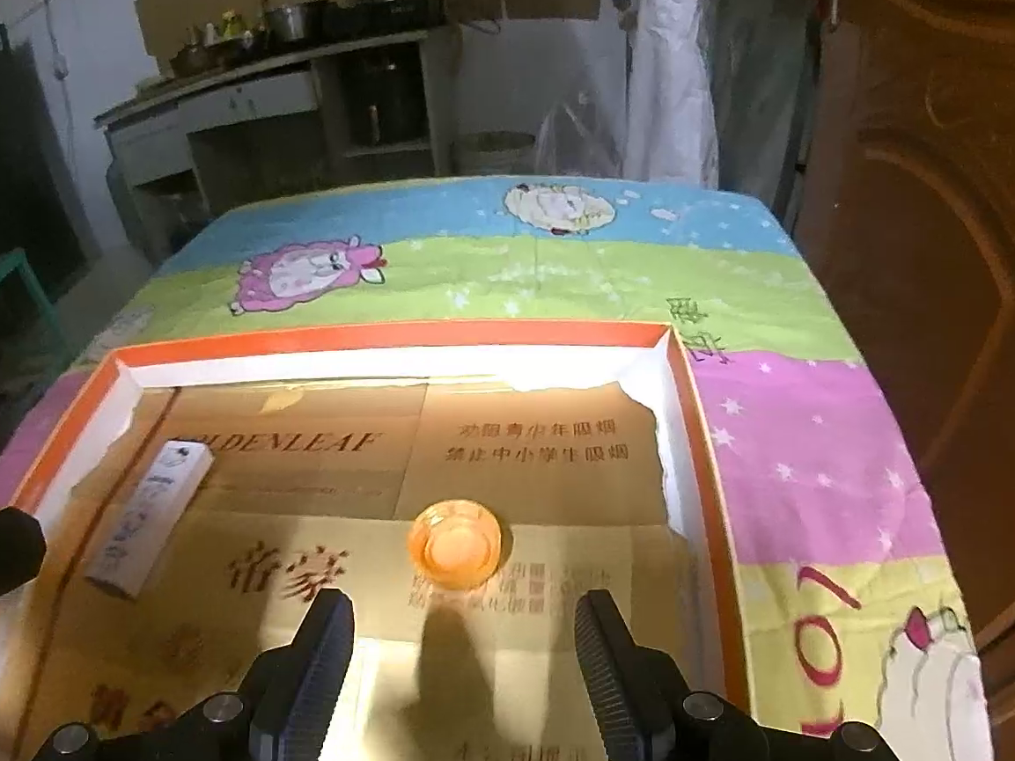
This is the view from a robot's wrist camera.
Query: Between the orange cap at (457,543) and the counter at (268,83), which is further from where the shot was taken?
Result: The counter
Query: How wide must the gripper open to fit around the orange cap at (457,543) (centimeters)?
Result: 3.3 cm
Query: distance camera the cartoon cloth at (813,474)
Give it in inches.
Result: 8.0 in
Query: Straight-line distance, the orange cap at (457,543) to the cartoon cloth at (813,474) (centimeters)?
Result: 15.7 cm
